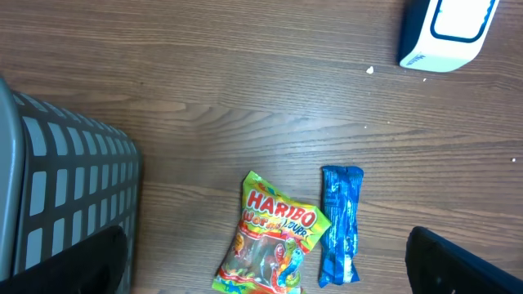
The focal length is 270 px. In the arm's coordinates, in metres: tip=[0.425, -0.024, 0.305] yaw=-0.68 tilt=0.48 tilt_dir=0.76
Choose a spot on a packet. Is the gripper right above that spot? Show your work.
Packet: at (283, 224)
Going straight down, the gripper lands at: (248, 174)
Error right in the picture: about 0.050 m
Error up in the picture: about -0.069 m
Picture right, in the arm's axes = (cos(yaw), sin(yaw)) = (cos(-0.68), sin(-0.68)) = (0.778, -0.629)
Picture up, in the arm's axes = (-sin(yaw), cos(yaw)) = (0.629, 0.778)
Move = error right * picture right + error up * picture up = 0.050 * (0.778, -0.629) + (-0.069) * (0.629, 0.778) = (-0.005, -0.085) m
New position = tip + move = (0.425, -0.024) + (-0.005, -0.085) = (0.420, -0.109) m
Distance to move = sqrt((-0.005)^2 + (-0.085)^2) = 0.085 m
Lined up (within 0.02 m)? 0.085 >= 0.02, so no
